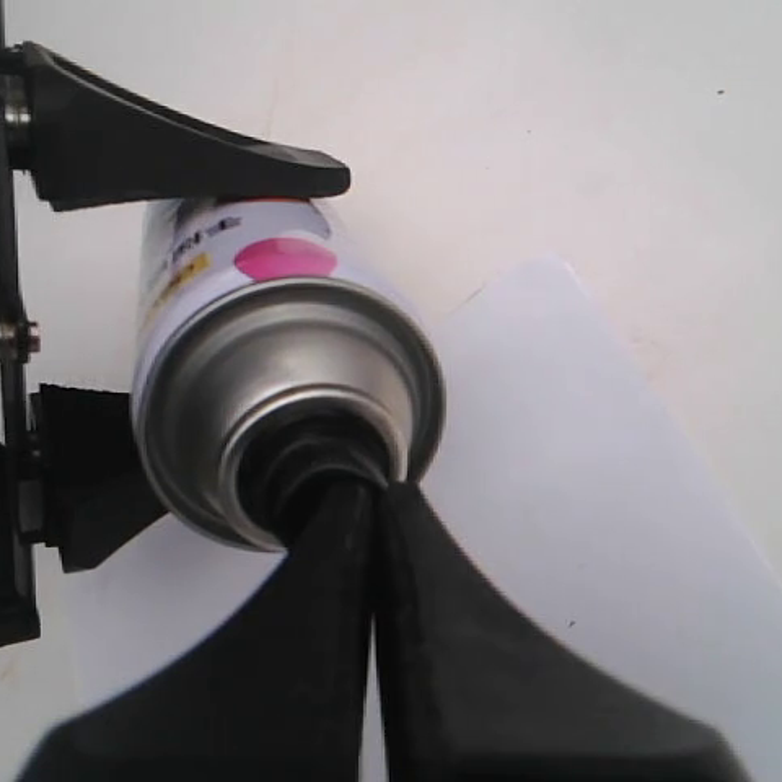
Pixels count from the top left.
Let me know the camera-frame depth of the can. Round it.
About 13 cm from the camera.
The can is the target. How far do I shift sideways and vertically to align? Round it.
1 cm to the left and 3 cm up to line up with the can.
